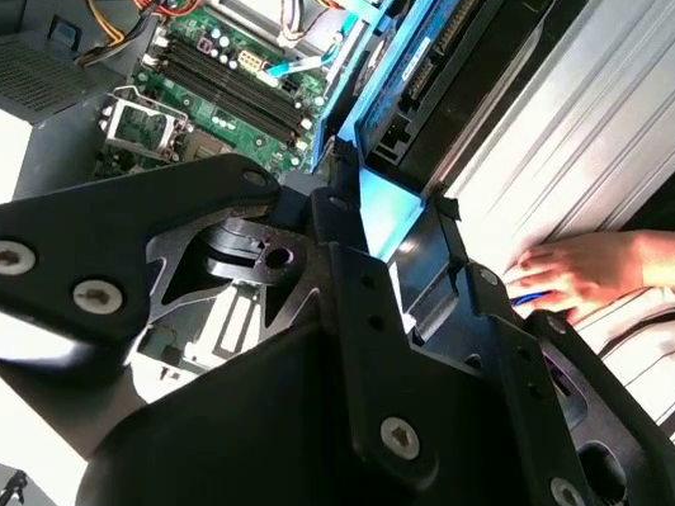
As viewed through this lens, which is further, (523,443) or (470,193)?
(470,193)

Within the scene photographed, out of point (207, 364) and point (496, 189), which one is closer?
point (207, 364)

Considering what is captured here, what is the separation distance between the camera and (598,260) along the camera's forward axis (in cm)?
50.7

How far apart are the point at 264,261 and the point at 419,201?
0.058 m

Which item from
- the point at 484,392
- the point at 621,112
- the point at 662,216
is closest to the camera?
the point at 484,392

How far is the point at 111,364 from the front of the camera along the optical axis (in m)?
0.067

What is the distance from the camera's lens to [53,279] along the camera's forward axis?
0.067 meters

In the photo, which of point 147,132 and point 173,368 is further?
point 147,132

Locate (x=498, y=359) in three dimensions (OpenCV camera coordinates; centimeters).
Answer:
(2.9, 1.9, 9.1)

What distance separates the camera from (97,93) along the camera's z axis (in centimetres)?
42.6

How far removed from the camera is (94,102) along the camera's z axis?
1.403 ft

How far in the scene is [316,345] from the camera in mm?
81

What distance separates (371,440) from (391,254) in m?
0.101

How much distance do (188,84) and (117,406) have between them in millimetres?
443

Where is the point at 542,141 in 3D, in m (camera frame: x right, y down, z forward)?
(0.204, -0.111, 0.487)

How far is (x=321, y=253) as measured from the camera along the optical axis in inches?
3.83

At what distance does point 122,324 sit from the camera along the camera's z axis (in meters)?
0.067

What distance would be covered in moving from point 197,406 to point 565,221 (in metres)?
0.538

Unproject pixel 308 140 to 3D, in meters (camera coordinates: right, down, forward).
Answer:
(-0.027, -0.110, 0.483)

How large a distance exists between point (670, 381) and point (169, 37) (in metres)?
0.536

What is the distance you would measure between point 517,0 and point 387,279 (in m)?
0.092

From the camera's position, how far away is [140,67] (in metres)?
0.460

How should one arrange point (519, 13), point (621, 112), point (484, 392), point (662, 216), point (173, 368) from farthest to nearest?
point (662, 216) → point (621, 112) → point (173, 368) → point (519, 13) → point (484, 392)
